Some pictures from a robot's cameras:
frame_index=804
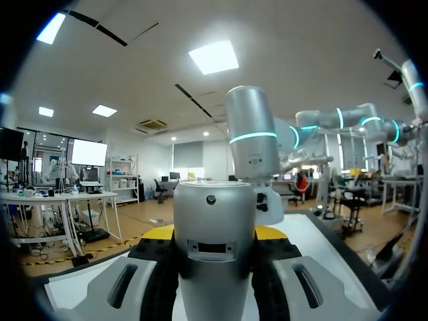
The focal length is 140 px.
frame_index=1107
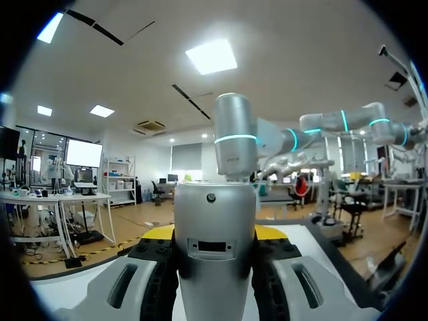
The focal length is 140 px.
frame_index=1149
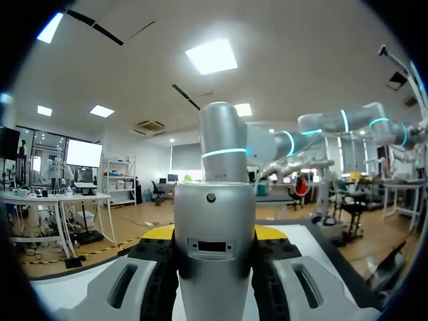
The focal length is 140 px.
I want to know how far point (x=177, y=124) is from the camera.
about 412 cm
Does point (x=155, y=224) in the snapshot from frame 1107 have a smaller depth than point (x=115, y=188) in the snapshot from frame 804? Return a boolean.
true
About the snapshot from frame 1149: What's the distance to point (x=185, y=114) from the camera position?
about 347 cm
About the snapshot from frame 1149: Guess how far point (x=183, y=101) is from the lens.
about 281 cm
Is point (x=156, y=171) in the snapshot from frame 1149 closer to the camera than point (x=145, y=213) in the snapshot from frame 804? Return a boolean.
false
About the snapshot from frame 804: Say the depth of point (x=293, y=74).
about 184 cm
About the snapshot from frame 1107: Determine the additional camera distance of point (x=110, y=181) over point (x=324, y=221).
about 214 cm
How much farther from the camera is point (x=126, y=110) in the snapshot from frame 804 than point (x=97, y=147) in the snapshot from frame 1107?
130 cm
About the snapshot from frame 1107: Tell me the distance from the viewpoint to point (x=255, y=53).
about 149 cm
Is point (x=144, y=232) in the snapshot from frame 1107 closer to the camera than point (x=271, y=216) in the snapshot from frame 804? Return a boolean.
false
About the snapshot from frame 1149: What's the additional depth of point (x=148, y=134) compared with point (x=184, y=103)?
about 186 cm
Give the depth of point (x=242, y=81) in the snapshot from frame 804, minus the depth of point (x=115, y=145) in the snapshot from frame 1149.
-176 cm
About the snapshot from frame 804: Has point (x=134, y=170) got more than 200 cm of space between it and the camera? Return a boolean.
true
